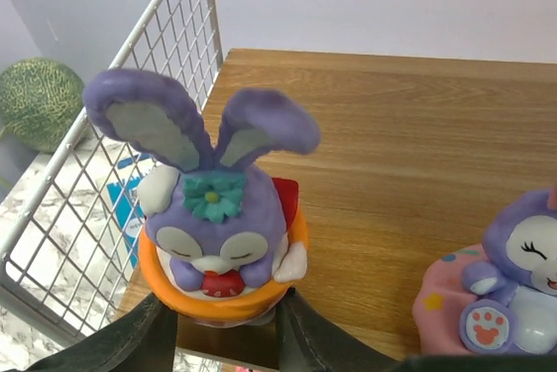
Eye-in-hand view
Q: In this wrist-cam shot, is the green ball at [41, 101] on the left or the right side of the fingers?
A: left
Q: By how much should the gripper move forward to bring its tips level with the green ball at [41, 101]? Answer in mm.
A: 358 mm
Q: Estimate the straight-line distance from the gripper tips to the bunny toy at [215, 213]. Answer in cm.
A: 6.7 cm
